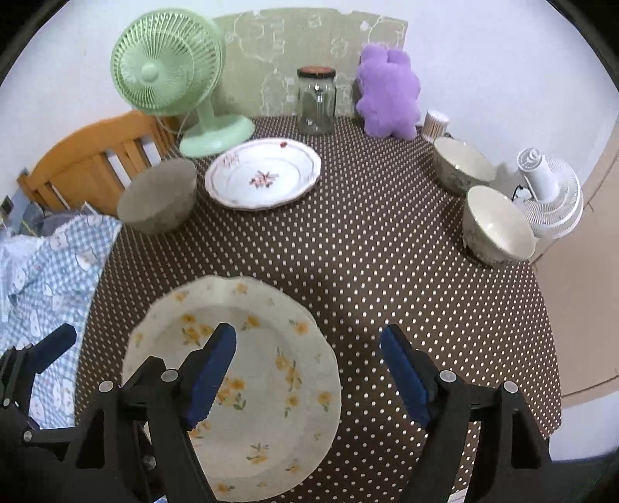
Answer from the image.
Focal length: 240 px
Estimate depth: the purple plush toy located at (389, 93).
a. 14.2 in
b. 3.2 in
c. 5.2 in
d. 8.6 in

a

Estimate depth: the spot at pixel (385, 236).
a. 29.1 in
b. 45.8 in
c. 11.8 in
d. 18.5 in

c

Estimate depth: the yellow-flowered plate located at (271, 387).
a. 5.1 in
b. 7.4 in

b

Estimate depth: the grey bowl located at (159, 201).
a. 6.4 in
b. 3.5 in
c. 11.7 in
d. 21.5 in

c

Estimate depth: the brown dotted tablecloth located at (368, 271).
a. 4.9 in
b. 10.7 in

b

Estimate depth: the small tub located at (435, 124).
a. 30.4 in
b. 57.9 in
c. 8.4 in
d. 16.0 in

d

